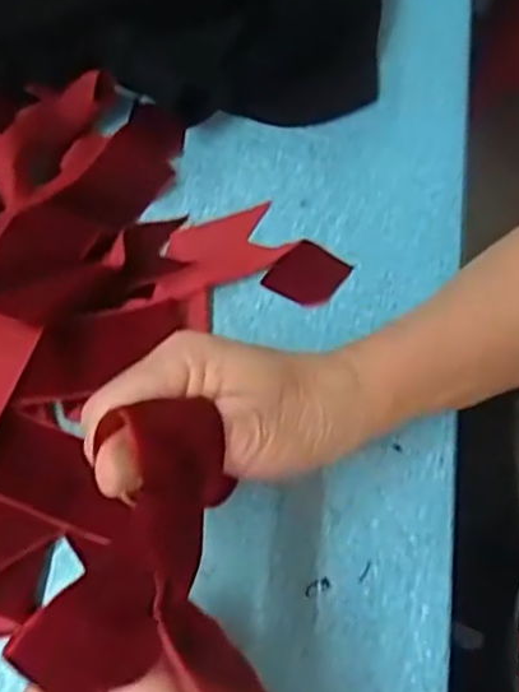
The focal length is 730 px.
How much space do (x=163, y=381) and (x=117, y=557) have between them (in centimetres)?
6.3

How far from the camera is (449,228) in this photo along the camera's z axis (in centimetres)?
37.9

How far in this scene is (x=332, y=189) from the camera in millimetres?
394

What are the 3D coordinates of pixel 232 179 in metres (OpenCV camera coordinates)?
(-0.015, -0.093, 0.398)

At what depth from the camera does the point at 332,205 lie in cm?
39.1

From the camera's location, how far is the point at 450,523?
0.335m

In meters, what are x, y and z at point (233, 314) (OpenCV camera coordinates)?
(-0.012, -0.017, 0.371)

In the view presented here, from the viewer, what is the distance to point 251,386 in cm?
27.5

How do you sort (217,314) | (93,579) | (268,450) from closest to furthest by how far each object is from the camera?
1. (93,579)
2. (268,450)
3. (217,314)

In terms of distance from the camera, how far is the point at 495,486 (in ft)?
1.632

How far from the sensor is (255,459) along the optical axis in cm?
27.5

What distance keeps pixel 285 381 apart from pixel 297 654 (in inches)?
4.87

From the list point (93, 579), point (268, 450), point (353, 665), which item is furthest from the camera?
point (353, 665)

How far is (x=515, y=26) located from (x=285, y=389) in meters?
0.871

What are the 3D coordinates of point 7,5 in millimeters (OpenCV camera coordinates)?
(-145, -196, 411)

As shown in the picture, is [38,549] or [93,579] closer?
[93,579]

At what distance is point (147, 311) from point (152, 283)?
0.058 ft

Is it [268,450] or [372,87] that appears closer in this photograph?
[268,450]

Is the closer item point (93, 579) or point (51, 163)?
point (93, 579)

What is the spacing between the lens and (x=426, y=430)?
345 millimetres

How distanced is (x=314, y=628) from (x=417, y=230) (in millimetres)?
201

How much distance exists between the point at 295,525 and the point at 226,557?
0.033 meters

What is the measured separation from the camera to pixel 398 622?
321 mm
